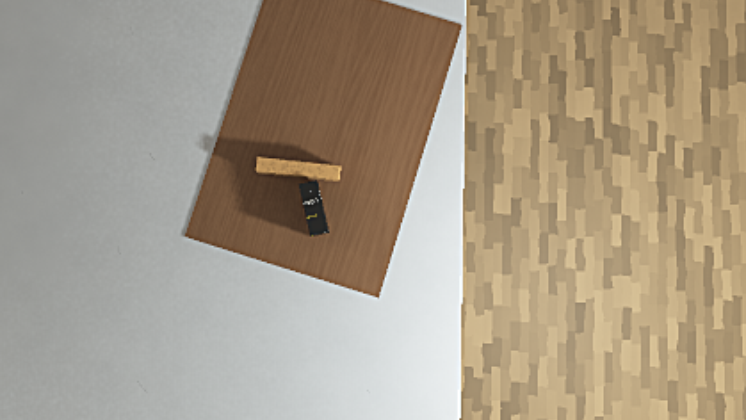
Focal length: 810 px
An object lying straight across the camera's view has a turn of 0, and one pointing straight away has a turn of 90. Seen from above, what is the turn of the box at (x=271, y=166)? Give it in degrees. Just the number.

6

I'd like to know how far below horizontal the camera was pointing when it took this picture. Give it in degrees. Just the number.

87

